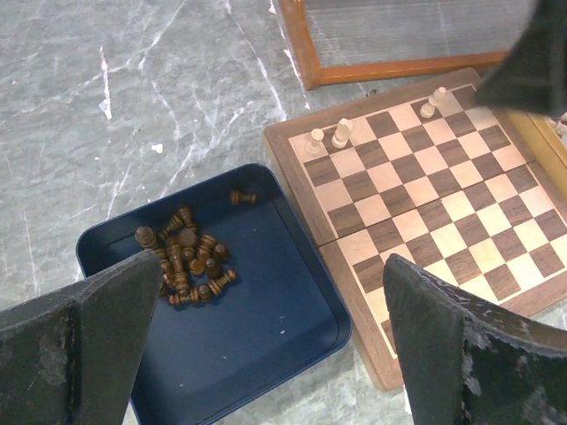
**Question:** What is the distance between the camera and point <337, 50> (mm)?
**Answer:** 499 millimetres.

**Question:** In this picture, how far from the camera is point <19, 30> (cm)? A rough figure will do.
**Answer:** 45 centimetres.

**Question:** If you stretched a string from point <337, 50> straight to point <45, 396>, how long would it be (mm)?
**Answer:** 503 millimetres.

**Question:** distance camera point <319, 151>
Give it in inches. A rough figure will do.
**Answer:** 16 inches.

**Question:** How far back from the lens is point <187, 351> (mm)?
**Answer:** 349 millimetres.

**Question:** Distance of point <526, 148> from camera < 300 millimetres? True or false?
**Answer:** False.

